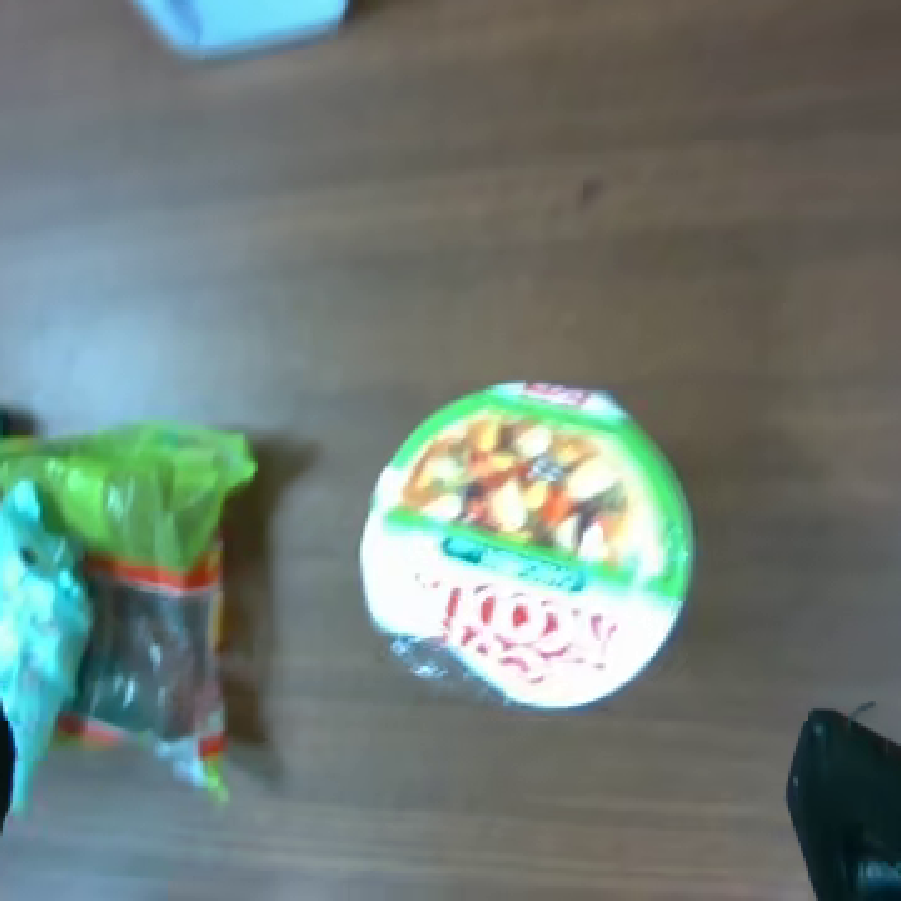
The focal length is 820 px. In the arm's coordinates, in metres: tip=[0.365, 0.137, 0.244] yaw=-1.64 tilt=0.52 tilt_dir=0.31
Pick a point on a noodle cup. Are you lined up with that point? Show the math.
Noodle cup: pixel (529, 539)
Where the gripper would land: (505, 591)
Gap right in the picture ≈ 0.008 m
Gap up in the picture ≈ 0.016 m
Picture right, in the arm's axes = (cos(yaw), sin(yaw)) = (cos(-1.64), sin(-1.64)) = (-0.069, -0.998)
Picture up, in the arm's axes = (-sin(yaw), cos(yaw)) = (0.998, -0.069)
Move = gap right * picture right + gap up * picture up = 0.008 * (-0.069, -0.998) + 0.016 * (0.998, -0.069) = (0.015, -0.009) m
Target = tip + move = (0.365, 0.137) + (0.015, -0.009) = (0.380, 0.128) m
Length of the move = sqrt(0.015^2 + (-0.009)^2) = 0.017 m
Lined up (within 0.02 m)? 0.017 < 0.02, so yes
